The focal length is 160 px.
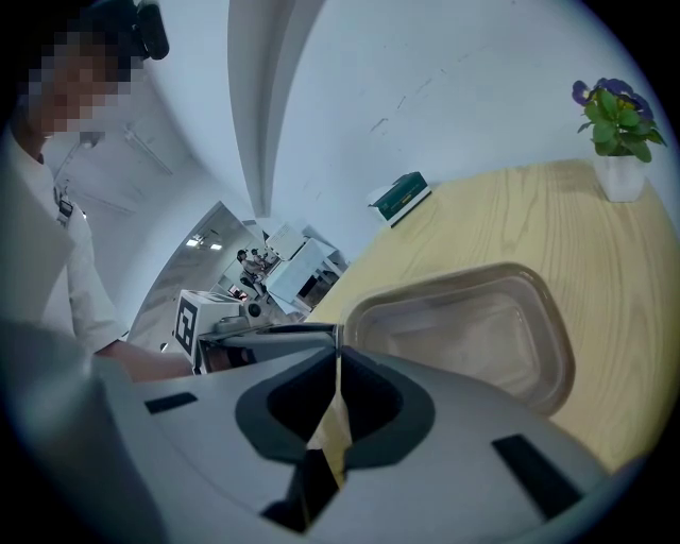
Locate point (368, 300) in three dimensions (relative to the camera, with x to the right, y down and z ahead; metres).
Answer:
(0.024, 0.025, 0.130)

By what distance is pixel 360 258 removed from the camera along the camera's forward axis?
0.435m

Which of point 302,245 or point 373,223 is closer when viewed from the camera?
point 373,223

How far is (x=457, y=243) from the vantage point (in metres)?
0.225

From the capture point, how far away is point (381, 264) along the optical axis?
0.346 metres

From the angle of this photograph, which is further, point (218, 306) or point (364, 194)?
point (364, 194)

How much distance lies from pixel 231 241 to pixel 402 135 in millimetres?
4499

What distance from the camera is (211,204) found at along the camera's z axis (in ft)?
6.529

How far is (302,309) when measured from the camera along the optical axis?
4.491 ft

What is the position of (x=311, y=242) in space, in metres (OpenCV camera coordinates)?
(-0.241, -0.242, 1.399)

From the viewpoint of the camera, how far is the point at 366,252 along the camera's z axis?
1.441 feet

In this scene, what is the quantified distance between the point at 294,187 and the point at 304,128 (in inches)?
20.49

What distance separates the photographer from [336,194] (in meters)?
0.803

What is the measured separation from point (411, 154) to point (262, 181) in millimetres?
1348

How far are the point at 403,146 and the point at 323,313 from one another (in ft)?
1.700

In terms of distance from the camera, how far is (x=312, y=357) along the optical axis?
0.089 metres

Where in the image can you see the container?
(468, 329)

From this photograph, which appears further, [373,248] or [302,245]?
[302,245]
